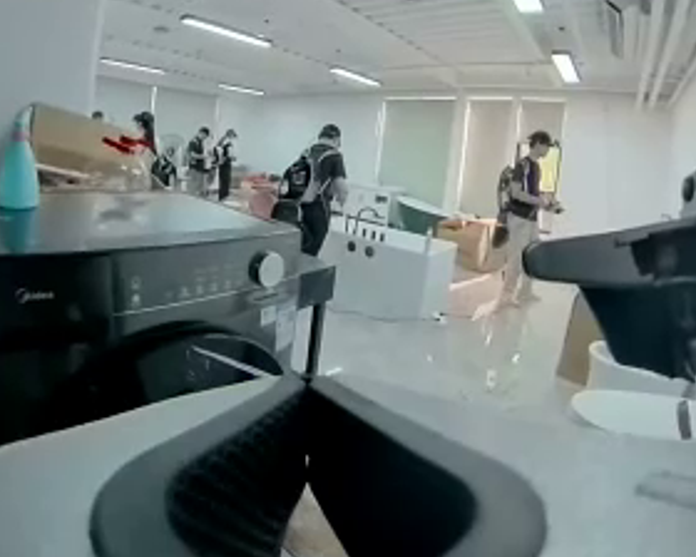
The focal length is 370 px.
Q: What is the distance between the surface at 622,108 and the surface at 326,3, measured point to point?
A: Straight line: 14.0 ft.
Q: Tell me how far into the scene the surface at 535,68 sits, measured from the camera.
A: The camera is 14.4 ft from the surface at 535,68.
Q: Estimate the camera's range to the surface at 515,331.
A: Estimated at 10.7 ft.
